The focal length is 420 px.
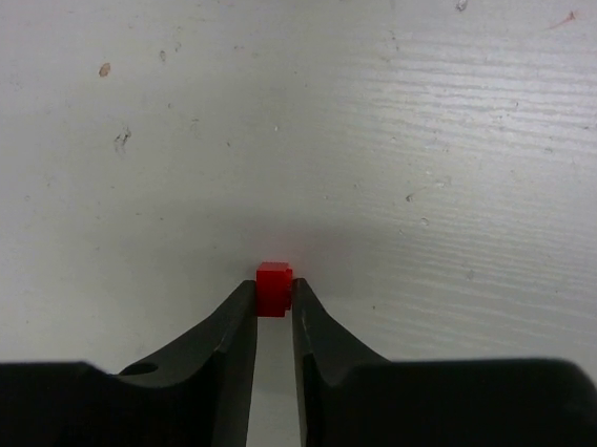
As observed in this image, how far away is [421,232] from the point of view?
0.143 meters

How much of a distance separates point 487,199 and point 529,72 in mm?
42

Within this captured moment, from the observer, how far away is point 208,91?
0.152 metres

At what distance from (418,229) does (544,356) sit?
6.0 cm

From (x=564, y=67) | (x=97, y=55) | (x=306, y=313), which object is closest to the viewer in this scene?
(x=306, y=313)

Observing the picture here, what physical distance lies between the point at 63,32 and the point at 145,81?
0.040 m

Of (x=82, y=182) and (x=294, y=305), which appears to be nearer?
(x=294, y=305)

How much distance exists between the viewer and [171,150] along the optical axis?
156 millimetres

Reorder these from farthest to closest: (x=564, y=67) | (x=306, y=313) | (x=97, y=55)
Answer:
(x=97, y=55), (x=564, y=67), (x=306, y=313)

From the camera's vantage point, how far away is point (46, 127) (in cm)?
16.5

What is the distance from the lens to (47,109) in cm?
16.4

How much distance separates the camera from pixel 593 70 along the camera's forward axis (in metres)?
0.131

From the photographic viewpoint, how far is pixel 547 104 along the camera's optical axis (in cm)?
13.4

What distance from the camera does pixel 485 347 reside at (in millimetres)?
143

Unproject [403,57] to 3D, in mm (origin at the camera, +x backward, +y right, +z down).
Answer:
(-140, 35, -55)

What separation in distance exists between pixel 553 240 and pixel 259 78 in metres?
0.114

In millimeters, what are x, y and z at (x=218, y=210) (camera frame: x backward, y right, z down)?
(-155, -30, -5)

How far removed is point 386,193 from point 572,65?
69 mm

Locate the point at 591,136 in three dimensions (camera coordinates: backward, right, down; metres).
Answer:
(-0.132, 0.092, -0.027)

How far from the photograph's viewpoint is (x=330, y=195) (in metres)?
0.148

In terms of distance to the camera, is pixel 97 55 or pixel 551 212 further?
pixel 97 55

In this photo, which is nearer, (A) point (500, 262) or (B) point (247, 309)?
(B) point (247, 309)
